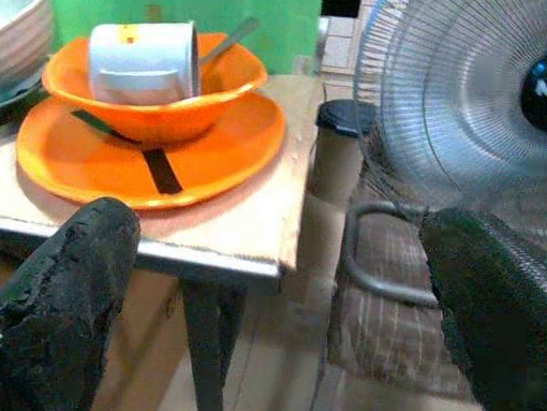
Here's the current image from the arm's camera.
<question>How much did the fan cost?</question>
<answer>Can't tell from the photo</answer>
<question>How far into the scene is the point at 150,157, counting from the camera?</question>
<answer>33 cm</answer>
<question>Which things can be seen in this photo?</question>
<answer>Plate, bowl, mug, utensil, table, fan, bin</answer>
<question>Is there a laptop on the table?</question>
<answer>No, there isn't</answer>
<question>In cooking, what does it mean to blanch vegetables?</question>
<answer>Boil briefly, then cool in ice water</answer>
